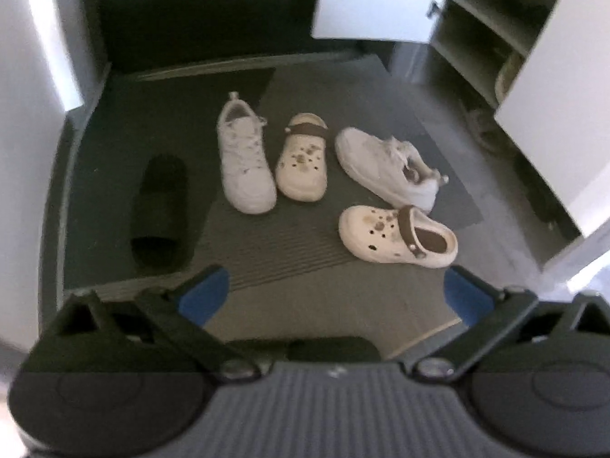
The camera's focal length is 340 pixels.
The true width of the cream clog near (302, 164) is 10.1 cm.
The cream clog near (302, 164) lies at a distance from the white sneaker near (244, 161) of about 12.1 cm.
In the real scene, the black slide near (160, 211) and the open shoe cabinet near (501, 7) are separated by 105.1 cm, point to point.
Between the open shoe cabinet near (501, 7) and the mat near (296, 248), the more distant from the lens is the open shoe cabinet.
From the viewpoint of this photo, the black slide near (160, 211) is 57.4 cm away.
